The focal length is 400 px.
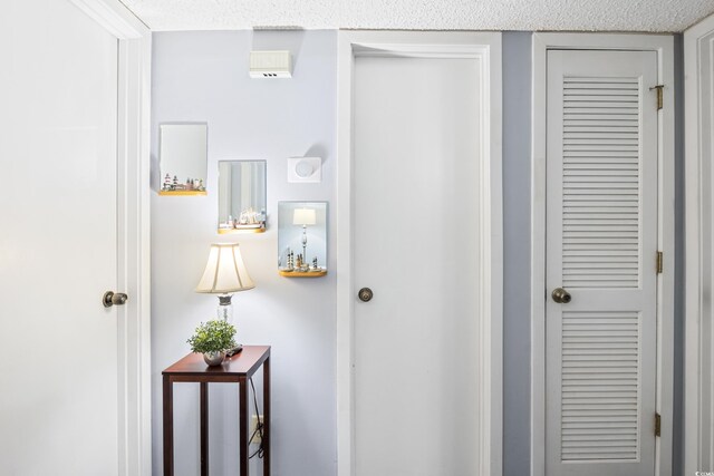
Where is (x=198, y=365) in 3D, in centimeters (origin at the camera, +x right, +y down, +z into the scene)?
(-63, 50, 158)

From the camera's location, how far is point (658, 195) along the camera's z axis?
184cm

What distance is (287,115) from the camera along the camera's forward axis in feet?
6.02

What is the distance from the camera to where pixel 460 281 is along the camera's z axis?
1888 millimetres

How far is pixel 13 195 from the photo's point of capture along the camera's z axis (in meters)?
1.21

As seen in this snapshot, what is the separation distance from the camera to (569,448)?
1857mm

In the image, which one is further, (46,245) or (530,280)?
(530,280)

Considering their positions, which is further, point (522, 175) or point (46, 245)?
point (522, 175)

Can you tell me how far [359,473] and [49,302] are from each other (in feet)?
4.85

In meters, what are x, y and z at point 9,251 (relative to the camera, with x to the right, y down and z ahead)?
(-1.04, 0.04, 1.20)

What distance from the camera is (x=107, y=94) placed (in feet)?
5.47

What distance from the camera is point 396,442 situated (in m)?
1.88

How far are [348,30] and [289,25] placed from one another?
266mm

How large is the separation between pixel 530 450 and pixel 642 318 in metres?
0.80

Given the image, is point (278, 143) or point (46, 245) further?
point (278, 143)

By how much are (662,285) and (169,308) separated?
226 cm

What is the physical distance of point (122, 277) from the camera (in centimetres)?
172

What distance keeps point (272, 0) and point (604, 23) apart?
1.44 m

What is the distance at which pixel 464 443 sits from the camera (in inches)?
74.2

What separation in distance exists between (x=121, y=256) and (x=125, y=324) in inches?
11.6

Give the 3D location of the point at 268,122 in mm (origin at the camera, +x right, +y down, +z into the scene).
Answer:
(-407, -533, 1837)
